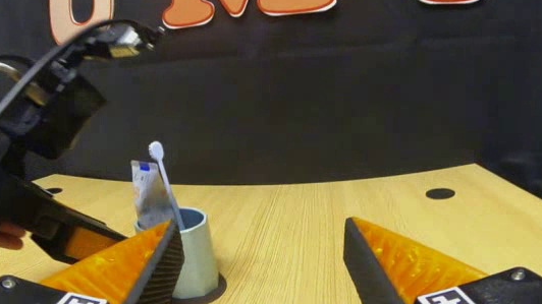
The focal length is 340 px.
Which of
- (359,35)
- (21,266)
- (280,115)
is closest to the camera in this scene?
(21,266)

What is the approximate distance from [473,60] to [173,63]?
0.630 metres

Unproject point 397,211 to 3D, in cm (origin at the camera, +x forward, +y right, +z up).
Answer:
(51.7, 21.0, -12.2)

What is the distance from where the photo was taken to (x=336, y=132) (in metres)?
0.661

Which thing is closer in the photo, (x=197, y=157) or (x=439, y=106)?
(x=439, y=106)

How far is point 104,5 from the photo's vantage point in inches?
24.64

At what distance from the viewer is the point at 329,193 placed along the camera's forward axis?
25.07 inches

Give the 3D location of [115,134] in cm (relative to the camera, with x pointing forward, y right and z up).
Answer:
(75.2, -38.4, 3.5)

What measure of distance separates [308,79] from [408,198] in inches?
12.70

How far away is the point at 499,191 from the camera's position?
492 millimetres

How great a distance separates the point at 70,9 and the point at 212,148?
0.551m

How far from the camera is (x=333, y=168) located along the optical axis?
0.696 metres

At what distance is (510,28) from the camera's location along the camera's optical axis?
49.6 cm

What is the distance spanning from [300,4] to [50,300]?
621 mm

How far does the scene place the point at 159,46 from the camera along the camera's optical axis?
0.644 meters

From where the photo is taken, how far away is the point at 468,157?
63.3 centimetres

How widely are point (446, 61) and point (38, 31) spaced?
3.383 ft

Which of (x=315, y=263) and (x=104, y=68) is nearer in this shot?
(x=315, y=263)

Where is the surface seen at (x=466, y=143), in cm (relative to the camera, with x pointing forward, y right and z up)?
(62.1, 41.9, -0.2)

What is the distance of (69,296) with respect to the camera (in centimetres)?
8.0

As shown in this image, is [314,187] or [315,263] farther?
[314,187]

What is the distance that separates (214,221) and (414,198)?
1.158ft

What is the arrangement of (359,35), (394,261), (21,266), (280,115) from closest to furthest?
(394,261), (21,266), (359,35), (280,115)
